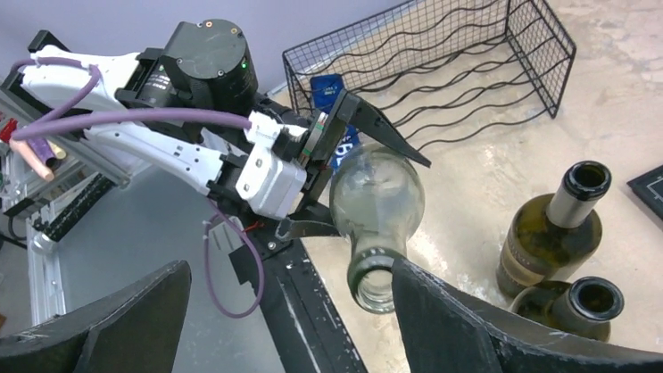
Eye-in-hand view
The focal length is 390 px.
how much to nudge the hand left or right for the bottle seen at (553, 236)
241 millimetres right
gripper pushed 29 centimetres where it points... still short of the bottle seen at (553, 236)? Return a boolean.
False
